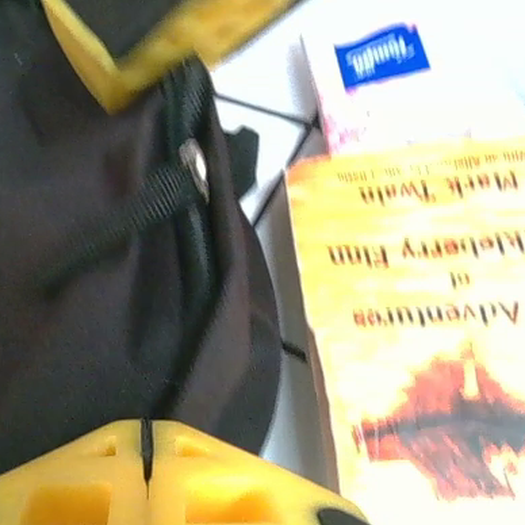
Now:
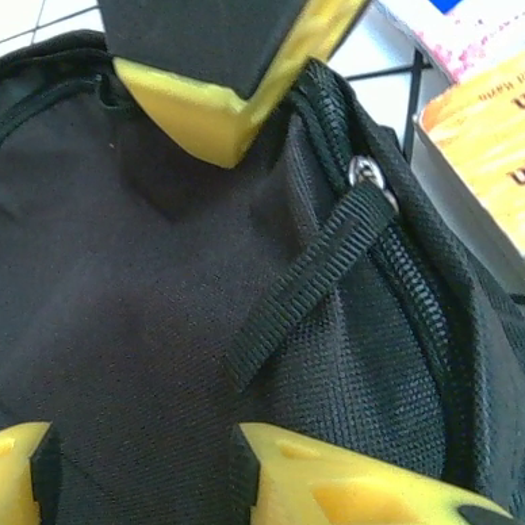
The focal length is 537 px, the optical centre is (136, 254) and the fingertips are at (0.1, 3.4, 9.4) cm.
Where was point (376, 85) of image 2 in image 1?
[276, 125]
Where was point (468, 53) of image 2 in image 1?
[348, 134]
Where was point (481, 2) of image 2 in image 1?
[375, 94]
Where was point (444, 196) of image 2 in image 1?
[277, 246]
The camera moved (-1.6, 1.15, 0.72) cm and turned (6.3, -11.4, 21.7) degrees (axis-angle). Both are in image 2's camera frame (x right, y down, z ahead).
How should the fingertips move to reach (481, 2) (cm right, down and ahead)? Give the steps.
In image 1: (375, 94)
Lens distortion: small
Corrected for the turn = (375, 94) rotated by (-6.3, 11.4, -21.7) degrees = (428, 41)
Parallax in x = 428 - 481 = -53 px
Pixels from centre = 428 - 136 = 292 px
Depth = (focal length × move right - pixels from centre × move ahead) / parallax = (537 × (-1.6) - 292 × 0.72) / (-53) = (-859.2 - 210.24) / (-53) = -1069.44 / (-53) = 20.2 cm
Right of the camera ≈ 13.1 cm
Down from the camera ≈ -9.6 cm
From the fingertips = (right, down, depth) - fingertips = (13.1, -9.6, 20.2) - (0.1, 3.4, 9.4) = (13.0, -13.0, 10.8) cm
If I closed now, would that point be between the fingertips? no
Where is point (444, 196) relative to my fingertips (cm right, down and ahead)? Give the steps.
In image 1: (277, 246)
Lens distortion: small
Corrected for the turn = (277, 246) rotated by (-6.3, 11.4, -21.7) degrees = (393, 229)
Parallax in x = 393 - 444 = -51 px
Pixels from centre = 393 - 136 = 257 px
Depth = (focal length × move right - pixels from centre × move ahead) / parallax = (537 × (-1.6) - 257 × 0.72) / (-51) = (-859.2 - 185.04) / (-51) = -1044.24 / (-51) = 20.5 cm
Right of the camera = (x - centre x) × depth / focal length = (444 - 136) × 20.5 / 537 = 11.8 cm
Down from the camera = (y - centre y) × depth / focal length = (196 - 254) × 20.5 / 537 = -2.2 cm
From the fingertips = (right, down, depth) - fingertips = (11.8, -2.2, 20.5) - (0.1, 3.4, 9.4) = (11.7, -5.6, 11.1) cm
If I closed now, would that point be between the fingertips? no
